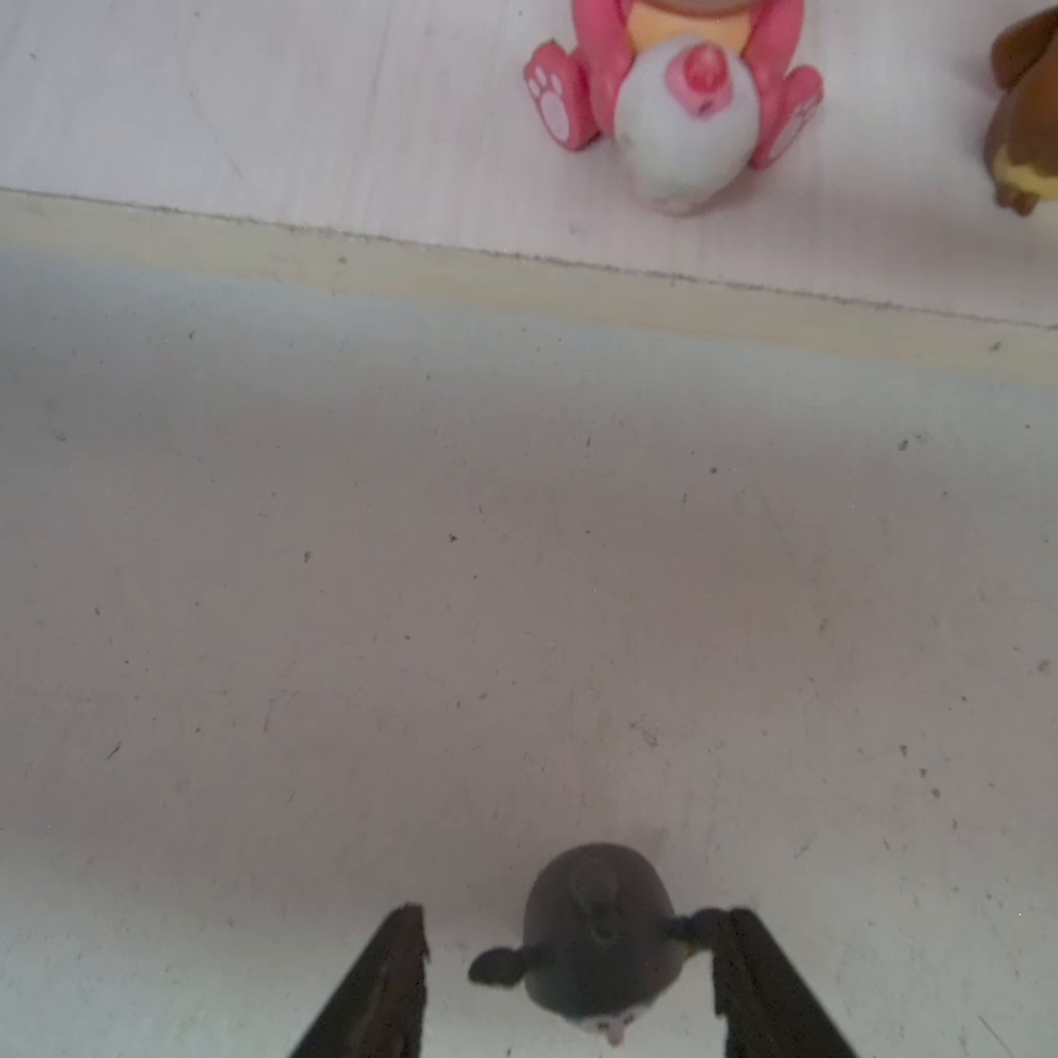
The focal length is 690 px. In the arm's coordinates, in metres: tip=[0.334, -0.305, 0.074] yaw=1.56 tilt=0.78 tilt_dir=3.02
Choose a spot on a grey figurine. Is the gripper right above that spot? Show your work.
Grey figurine: at (608, 943)
Spot straight below the gripper: (554, 922)
Gap right in the picture ≈ 0.009 m
Gap up in the picture ≈ -0.003 m
Picture right, in the arm's axes = (cos(yaw), sin(yaw)) = (cos(1.56), sin(1.56)) = (0.011, 1.000)
Picture up, in the arm's axes = (-sin(yaw), cos(yaw)) = (-1.000, 0.011)
Move = gap right × picture right + gap up × picture up = 0.009 × (0.011, 1.000) + (-0.003) × (-1.000, 0.011) = (0.003, 0.009) m
Goal = tip + move = (0.334, -0.305) + (0.003, 0.009) = (0.337, -0.296) m
Length of the move = √(0.003² + 0.009²) = 0.009 m
Lined up (within 0.02 m)? 0.009 < 0.02, so yes
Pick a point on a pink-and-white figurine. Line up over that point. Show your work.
Pink-and-white figurine: at (724, 5)
Spot straight below the gripper: (554, 922)
Gap right in the picture ≈ 0.019 m
Gap up in the picture ≈ 0.118 m
Picture right, in the arm's axes = (cos(yaw), sin(yaw)) = (cos(1.56), sin(1.56)) = (0.011, 1.000)
Picture up, in the arm's axes = (-sin(yaw), cos(yaw)) = (-1.000, 0.011)
Move = gap right × picture right + gap up × picture up = 0.019 × (0.011, 1.000) + 0.118 × (-1.000, 0.011) = (-0.118, 0.020) m
Goal = tip + move = (0.334, -0.305) + (-0.118, 0.020) = (0.216, -0.285) m
Length of the move = √((-0.118)² + 0.020²) = 0.120 m
Lined up already (within 0.02 m)? 0.120 ≥ 0.02, so no
